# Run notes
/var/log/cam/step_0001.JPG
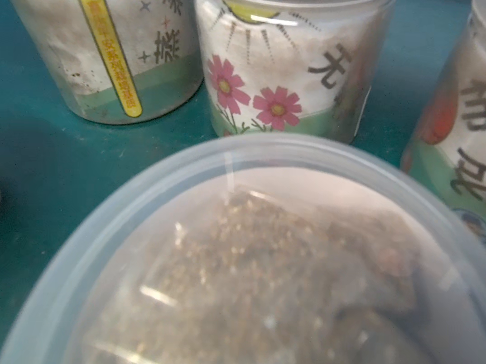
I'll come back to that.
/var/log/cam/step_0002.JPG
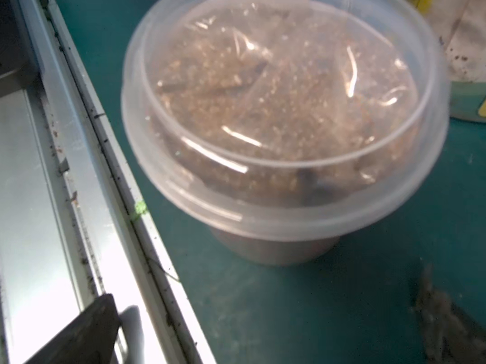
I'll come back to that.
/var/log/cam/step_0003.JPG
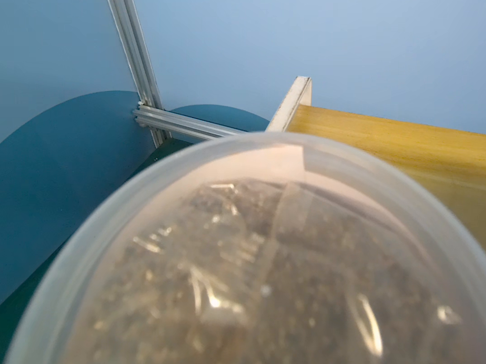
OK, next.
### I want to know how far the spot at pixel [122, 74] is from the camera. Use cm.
64.6

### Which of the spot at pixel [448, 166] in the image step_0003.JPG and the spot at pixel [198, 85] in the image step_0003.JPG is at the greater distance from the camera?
spot at pixel [198, 85] in the image step_0003.JPG

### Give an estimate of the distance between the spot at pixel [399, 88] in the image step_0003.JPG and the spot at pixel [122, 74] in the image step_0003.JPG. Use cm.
54.3

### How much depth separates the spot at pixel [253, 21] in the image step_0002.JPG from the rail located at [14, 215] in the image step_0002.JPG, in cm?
4.2

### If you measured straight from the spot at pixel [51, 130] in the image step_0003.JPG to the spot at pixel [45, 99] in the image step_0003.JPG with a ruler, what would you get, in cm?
5.3

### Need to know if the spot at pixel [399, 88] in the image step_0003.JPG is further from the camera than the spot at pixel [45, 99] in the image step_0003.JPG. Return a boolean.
False

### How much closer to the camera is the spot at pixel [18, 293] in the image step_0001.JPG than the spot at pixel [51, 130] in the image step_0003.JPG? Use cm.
42.9

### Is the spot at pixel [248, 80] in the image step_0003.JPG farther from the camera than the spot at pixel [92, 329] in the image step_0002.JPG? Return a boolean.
True

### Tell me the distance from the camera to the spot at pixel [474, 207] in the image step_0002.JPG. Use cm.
12.0

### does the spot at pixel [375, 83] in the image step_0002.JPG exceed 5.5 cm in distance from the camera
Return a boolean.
True

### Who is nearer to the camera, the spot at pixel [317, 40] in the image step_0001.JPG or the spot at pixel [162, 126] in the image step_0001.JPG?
spot at pixel [317, 40] in the image step_0001.JPG

